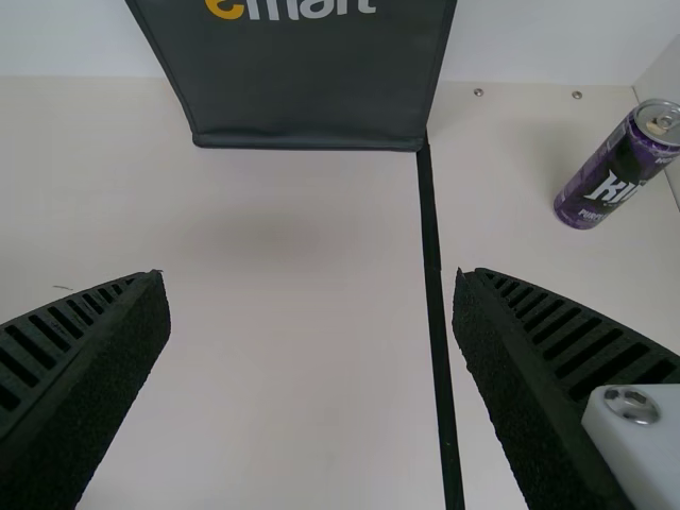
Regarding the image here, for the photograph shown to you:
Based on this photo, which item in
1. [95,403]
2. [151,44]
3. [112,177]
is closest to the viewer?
[95,403]

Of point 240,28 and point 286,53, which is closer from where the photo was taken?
point 240,28

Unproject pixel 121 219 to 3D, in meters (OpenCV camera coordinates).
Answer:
(-0.259, -0.041, 0.491)

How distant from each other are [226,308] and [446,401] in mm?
245

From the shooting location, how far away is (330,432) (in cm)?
39.6

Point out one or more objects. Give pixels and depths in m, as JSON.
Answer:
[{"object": "black strip", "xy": [434, 277], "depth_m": 0.465}, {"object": "purple can", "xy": [622, 165], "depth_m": 0.393}]

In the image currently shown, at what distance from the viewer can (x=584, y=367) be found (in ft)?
0.25

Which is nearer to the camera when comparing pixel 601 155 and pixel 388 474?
pixel 388 474

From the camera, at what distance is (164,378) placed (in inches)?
16.34

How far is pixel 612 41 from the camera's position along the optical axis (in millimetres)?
537

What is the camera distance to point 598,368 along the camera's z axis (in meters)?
0.07

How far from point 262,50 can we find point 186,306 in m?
0.27

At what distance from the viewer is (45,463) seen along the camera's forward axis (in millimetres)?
66

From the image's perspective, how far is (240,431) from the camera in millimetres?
395

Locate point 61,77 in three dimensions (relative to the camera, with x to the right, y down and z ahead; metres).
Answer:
(-0.398, -0.252, 0.586)

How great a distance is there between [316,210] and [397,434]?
260 millimetres

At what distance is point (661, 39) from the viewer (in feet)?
1.75

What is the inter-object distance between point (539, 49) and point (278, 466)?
0.59m
